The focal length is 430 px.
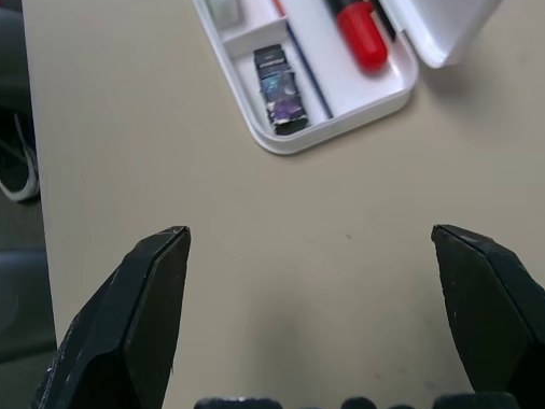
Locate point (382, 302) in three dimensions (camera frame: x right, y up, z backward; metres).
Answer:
(0.052, -0.047, -0.198)

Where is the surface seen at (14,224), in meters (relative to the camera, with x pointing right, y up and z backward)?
(-0.613, -0.048, -1.008)

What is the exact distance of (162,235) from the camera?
0.113 m

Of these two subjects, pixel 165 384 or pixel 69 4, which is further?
pixel 69 4

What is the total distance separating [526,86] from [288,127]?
13.0cm

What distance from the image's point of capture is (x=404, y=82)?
0.711 ft

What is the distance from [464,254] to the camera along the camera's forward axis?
4.15 inches

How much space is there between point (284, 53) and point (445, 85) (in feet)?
0.286

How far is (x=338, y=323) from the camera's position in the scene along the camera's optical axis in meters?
0.196

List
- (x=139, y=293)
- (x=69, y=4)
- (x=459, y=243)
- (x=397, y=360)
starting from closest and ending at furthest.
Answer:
(x=139, y=293), (x=459, y=243), (x=397, y=360), (x=69, y=4)

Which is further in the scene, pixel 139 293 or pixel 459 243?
pixel 459 243

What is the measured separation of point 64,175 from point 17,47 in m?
0.275

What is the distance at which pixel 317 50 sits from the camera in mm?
223

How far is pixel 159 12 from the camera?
239mm

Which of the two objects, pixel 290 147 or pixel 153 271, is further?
pixel 290 147

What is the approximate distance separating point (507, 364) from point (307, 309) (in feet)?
0.393

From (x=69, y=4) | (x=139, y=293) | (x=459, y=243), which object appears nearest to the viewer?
(x=139, y=293)

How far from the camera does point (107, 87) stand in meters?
0.228

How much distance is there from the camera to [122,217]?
0.210 m

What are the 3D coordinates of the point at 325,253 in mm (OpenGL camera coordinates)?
(26, -24, -205)

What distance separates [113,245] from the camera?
207mm

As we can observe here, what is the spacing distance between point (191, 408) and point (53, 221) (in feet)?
0.369

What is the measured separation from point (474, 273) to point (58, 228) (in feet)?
0.619
